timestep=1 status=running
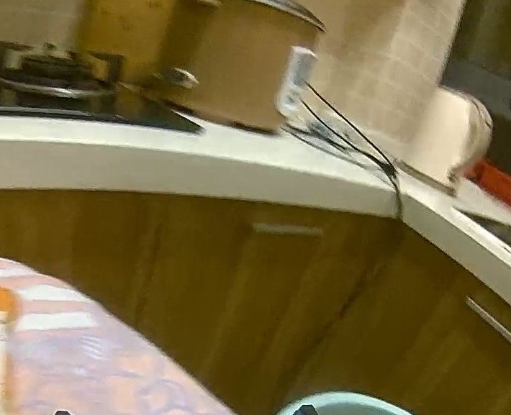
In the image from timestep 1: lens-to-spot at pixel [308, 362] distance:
855mm
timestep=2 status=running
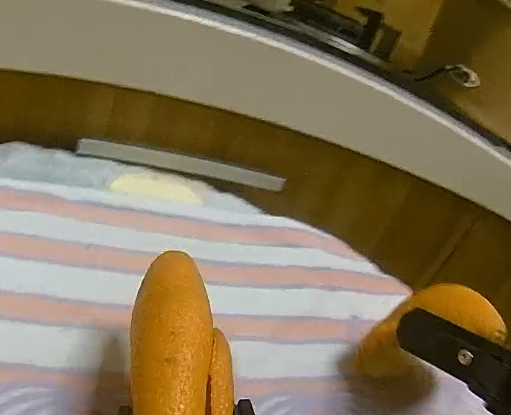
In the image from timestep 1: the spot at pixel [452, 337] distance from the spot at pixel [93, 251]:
572mm
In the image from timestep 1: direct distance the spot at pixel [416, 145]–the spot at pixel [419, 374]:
556mm
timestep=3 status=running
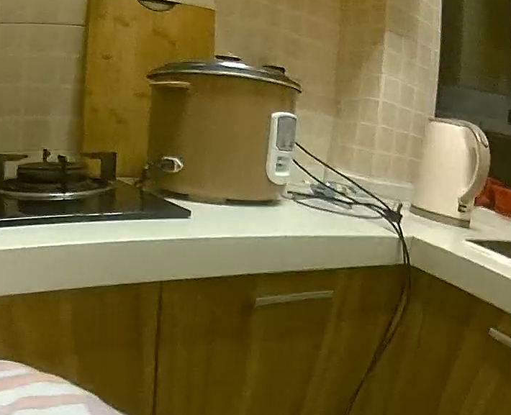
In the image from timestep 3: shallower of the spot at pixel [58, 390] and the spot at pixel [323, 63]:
the spot at pixel [58, 390]
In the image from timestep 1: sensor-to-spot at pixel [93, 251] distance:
471mm
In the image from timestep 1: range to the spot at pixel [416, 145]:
1030mm
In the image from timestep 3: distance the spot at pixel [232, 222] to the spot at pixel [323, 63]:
876mm
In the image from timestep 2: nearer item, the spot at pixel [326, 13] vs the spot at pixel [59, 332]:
the spot at pixel [59, 332]
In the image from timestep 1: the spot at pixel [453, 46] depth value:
1376mm
